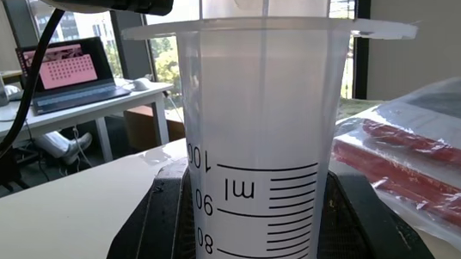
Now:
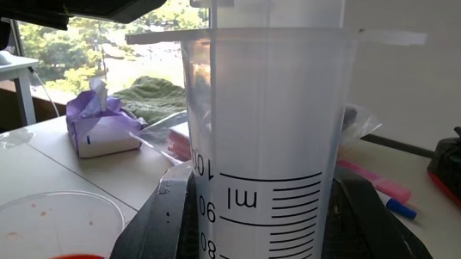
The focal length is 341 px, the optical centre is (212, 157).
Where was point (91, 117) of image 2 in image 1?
hidden
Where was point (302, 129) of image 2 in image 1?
moved
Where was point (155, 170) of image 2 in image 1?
hidden
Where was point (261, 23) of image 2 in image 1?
moved
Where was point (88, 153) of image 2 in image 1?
hidden
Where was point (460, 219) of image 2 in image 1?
out of view
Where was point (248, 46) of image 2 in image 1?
moved
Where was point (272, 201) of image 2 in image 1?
moved
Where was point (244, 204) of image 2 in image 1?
moved
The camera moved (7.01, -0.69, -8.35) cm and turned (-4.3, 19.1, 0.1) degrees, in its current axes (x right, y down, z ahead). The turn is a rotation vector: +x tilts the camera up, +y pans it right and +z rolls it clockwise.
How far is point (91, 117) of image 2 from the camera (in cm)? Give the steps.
In image 1: hidden, so can't triangulate
Estimated depth: about 50.2 cm
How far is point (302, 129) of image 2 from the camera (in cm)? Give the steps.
In image 1: it moved, so can't triangulate
Estimated depth: about 6.8 cm
